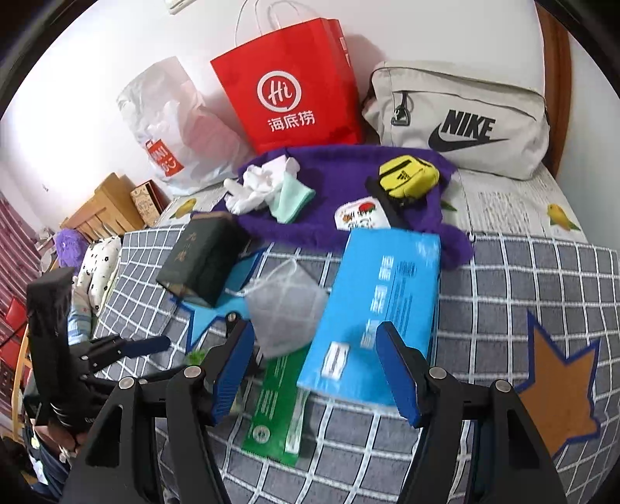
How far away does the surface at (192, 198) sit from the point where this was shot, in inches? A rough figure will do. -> About 20 inches
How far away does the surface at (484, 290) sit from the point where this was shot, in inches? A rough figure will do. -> About 8 inches
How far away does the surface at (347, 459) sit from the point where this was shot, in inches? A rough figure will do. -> About 6 inches
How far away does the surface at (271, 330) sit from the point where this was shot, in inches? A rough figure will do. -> About 10 inches
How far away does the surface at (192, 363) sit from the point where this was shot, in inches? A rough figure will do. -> About 9 inches
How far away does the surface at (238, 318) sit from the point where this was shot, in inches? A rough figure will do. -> About 11 inches
